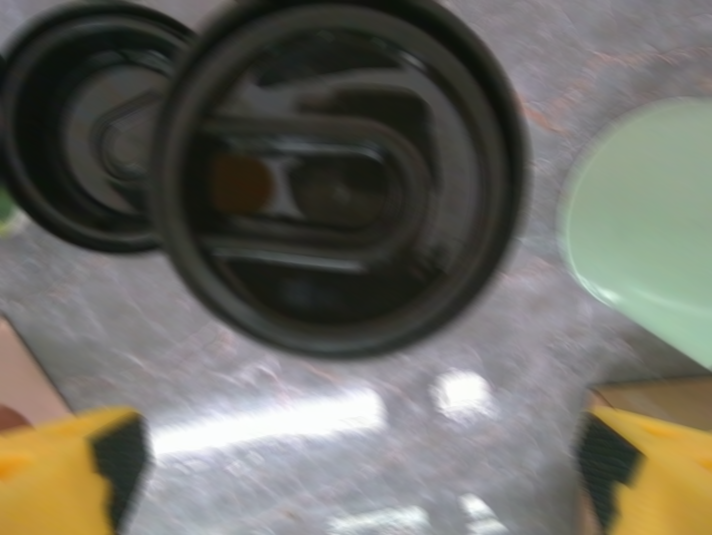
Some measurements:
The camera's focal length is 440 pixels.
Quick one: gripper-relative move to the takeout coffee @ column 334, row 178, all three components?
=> Should be 0.006m left, 0.049m up and 0.020m forward.
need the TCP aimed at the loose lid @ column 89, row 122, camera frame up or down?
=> Nudge it up.
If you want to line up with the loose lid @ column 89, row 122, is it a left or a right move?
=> Left, as far as I can tell.
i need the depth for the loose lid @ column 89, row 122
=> I'd say 0.169m.
